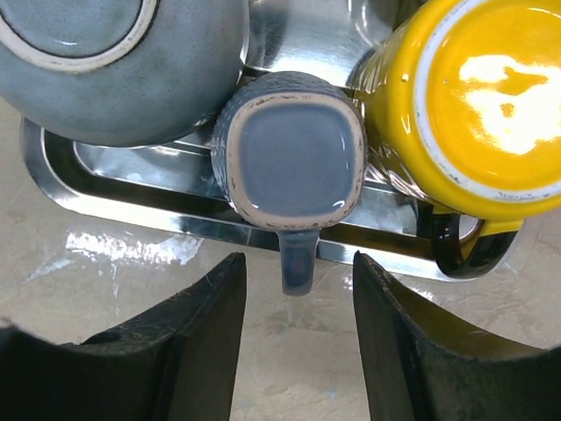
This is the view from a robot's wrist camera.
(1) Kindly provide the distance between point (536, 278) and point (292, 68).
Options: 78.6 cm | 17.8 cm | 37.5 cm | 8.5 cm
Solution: 17.8 cm
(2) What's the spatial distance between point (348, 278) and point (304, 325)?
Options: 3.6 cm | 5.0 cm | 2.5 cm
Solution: 3.6 cm
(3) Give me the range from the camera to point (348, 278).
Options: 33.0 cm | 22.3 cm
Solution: 22.3 cm
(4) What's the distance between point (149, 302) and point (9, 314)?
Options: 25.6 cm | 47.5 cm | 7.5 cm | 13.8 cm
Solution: 7.5 cm
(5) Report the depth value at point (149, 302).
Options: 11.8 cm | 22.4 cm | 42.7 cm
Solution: 22.4 cm
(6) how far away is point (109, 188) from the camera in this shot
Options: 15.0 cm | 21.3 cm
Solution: 21.3 cm
